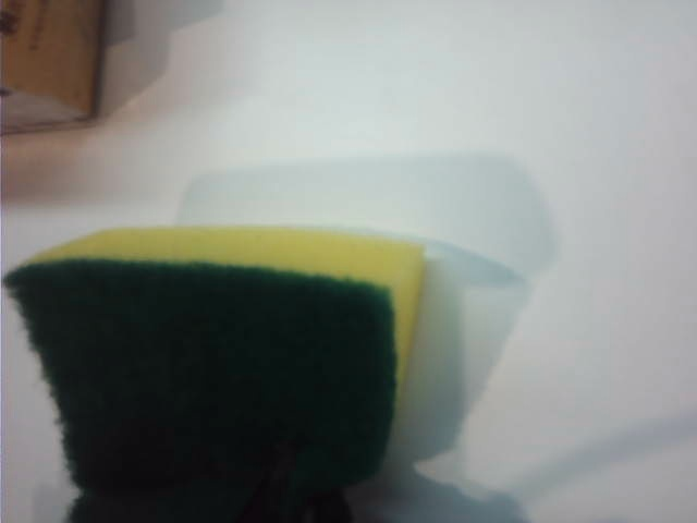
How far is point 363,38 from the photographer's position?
0.339ft

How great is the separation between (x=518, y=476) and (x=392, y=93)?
0.245 ft

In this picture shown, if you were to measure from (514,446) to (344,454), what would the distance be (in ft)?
0.100

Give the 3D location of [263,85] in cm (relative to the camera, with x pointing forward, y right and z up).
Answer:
(11.5, -2.1, 4.0)

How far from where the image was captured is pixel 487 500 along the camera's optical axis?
8.7 centimetres

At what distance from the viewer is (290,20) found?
11.2 cm

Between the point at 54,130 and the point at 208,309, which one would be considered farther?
the point at 54,130

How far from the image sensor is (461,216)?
9.2 centimetres

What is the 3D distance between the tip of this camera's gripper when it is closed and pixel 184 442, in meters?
0.024

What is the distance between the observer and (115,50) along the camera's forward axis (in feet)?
0.462

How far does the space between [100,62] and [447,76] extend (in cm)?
10.6

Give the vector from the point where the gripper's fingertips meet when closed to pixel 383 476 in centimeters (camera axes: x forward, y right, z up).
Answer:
(-0.2, 1.4, -0.4)

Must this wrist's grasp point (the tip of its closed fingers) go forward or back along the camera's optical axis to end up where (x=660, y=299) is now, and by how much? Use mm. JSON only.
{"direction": "back", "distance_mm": 20}

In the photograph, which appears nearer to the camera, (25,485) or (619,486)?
(619,486)

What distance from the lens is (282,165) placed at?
0.112m

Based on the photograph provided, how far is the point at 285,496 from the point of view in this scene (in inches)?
3.20

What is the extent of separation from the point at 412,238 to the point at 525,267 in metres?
0.022

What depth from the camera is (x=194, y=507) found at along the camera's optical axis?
100 millimetres

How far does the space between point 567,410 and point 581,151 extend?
0.043m

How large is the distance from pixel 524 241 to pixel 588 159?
17 millimetres

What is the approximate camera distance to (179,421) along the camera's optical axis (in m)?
0.095

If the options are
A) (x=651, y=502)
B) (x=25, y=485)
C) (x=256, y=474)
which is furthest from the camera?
(x=25, y=485)

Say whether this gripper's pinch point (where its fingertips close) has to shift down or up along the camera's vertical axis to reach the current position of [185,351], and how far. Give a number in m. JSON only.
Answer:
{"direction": "up", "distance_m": 0.021}

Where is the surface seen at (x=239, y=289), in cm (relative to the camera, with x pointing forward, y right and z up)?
(8.5, -2.0, -0.5)

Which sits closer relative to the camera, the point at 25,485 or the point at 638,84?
the point at 638,84

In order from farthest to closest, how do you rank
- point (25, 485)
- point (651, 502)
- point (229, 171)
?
point (25, 485) → point (229, 171) → point (651, 502)

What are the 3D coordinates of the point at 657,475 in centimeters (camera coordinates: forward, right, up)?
(7.5, 4.6, -3.3)
